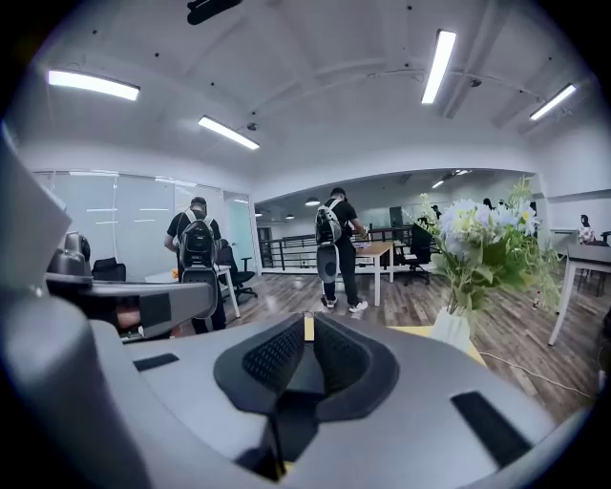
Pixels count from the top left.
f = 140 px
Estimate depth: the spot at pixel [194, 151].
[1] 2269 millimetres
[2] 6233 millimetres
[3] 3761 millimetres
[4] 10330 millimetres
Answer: 1
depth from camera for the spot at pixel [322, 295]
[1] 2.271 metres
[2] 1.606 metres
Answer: 1
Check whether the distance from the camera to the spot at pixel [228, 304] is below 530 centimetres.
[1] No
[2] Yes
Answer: 2
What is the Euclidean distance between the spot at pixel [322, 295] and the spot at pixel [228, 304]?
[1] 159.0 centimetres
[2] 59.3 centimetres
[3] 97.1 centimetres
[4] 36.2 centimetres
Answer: 1
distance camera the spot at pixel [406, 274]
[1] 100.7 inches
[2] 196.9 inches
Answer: 1
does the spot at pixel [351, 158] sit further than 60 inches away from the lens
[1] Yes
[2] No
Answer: 1
